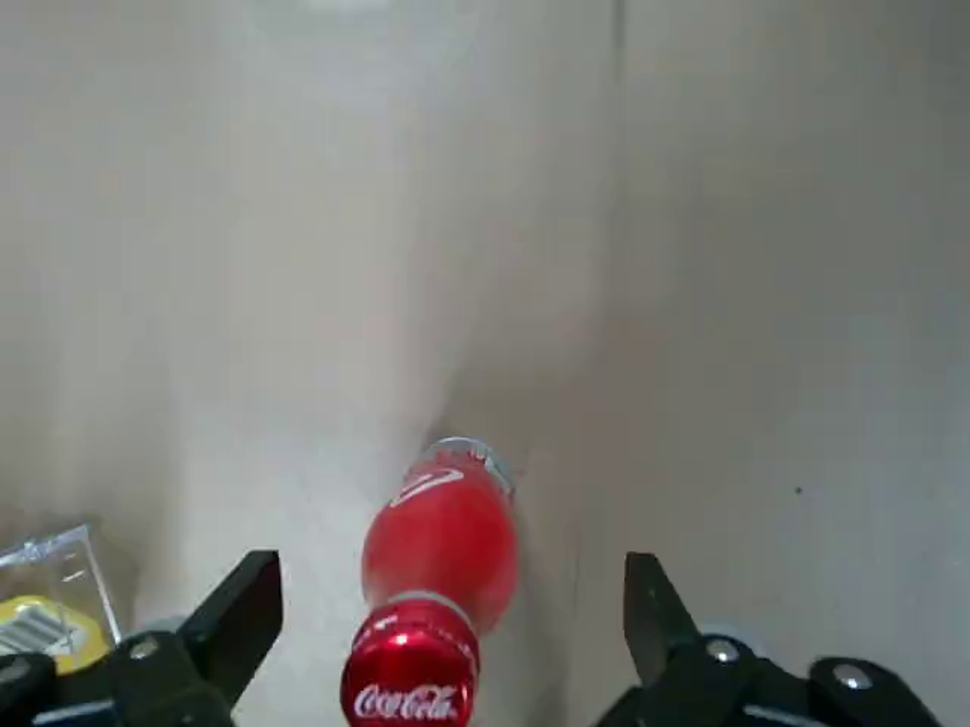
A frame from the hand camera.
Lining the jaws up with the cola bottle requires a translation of 0.4cm left and 0.2cm up.
